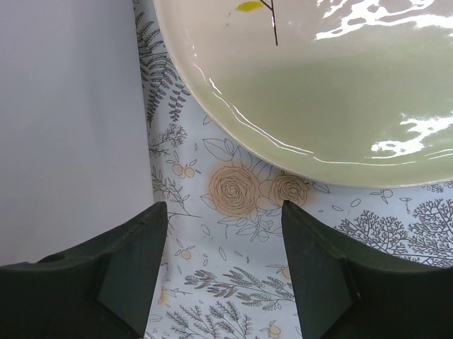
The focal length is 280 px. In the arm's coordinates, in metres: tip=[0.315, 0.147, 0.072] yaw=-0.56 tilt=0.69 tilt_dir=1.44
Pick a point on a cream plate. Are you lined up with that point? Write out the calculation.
Cream plate: at (334, 88)
Spot straight below the gripper: (251, 179)
Error right in the image: about 0.050 m
Error up in the image: about 0.062 m
Image right, in the arm's axes = (cos(yaw), sin(yaw)) = (cos(-0.56), sin(-0.56)) = (0.847, -0.531)
Image up, in the arm's axes = (-sin(yaw), cos(yaw)) = (0.531, 0.847)
Move = error right * image right + error up * image up = 0.050 * (0.847, -0.531) + 0.062 * (0.531, 0.847) = (0.075, 0.026) m
New position = tip + move = (0.315, 0.147) + (0.075, 0.026) = (0.390, 0.173) m
Length of the move = sqrt(0.075^2 + 0.026^2) = 0.079 m
Lined up (within 0.02 m)? 0.079 >= 0.02, so no
